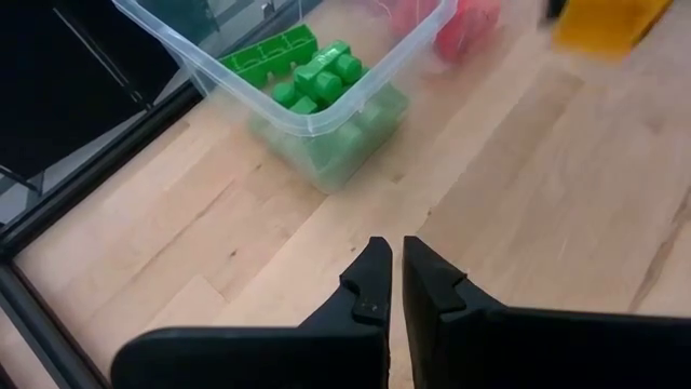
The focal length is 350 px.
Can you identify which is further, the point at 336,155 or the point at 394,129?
the point at 394,129

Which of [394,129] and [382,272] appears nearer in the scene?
[382,272]

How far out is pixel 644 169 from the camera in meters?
0.364

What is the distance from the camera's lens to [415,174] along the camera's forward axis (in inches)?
14.58

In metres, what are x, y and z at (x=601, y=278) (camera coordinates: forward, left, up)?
(0.317, -0.232, -0.072)

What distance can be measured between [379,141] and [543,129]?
187mm

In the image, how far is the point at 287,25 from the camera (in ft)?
1.501

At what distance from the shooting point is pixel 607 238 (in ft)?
1.092

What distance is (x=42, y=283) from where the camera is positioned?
0.342 m

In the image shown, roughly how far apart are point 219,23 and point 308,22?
125 mm

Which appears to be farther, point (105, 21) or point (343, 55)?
point (105, 21)

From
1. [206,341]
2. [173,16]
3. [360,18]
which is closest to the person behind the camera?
[206,341]

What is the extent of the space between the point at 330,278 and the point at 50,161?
1611 millimetres

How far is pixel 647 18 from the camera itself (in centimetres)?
14.4

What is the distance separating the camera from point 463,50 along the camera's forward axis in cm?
43.0

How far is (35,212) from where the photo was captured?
36.2cm

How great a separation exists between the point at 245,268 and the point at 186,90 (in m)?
0.229

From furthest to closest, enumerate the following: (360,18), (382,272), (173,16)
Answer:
(360,18) > (173,16) > (382,272)

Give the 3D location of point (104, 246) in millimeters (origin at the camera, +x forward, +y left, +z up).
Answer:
(354, 249, -49)

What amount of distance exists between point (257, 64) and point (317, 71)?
0.275ft

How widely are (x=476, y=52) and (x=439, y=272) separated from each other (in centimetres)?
43.8

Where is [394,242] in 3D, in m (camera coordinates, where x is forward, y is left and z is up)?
(0.340, -0.045, -0.042)

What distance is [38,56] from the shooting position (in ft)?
3.733
